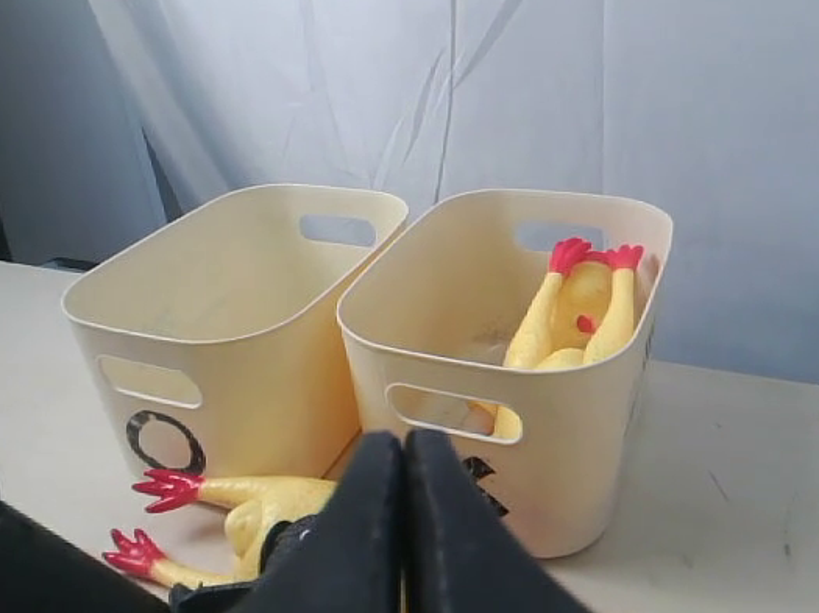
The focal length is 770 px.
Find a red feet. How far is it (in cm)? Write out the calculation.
Position in the image: (175, 488)
Opposite edges: (168, 470), (168, 509)
Apparent span = 509 − 470 = 39 px
Real span ≈ 2.4 cm
Depth = focal length × real span ÷ apparent span = 770 × 2.4 ÷ 39 = 47.4 cm
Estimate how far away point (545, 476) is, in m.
0.413
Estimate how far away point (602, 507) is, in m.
0.448
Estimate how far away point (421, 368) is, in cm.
40.2
